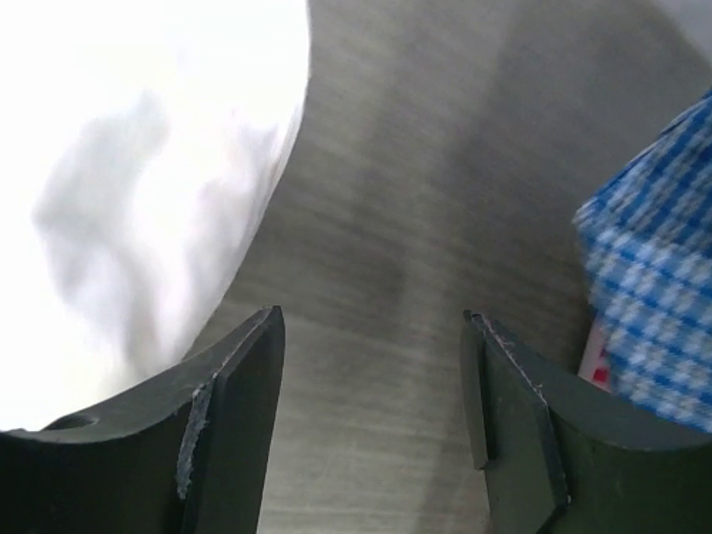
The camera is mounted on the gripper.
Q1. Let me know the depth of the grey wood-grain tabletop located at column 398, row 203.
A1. 8.0 inches

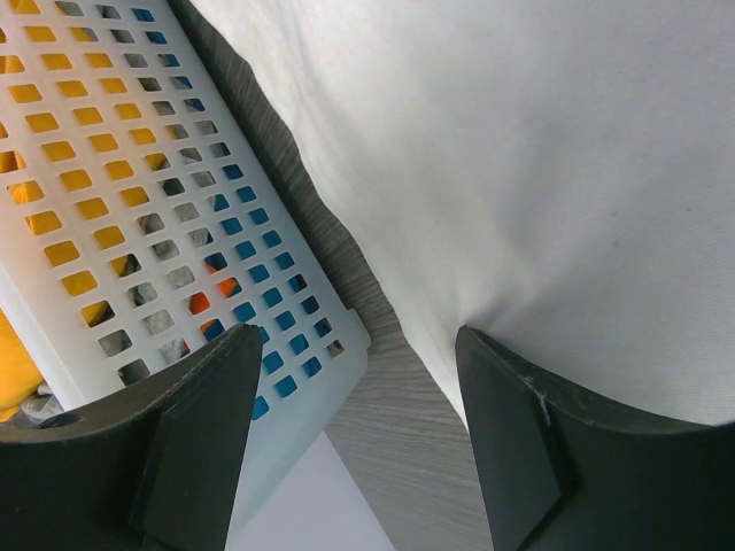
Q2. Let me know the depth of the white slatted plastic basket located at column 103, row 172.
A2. 5.8 inches

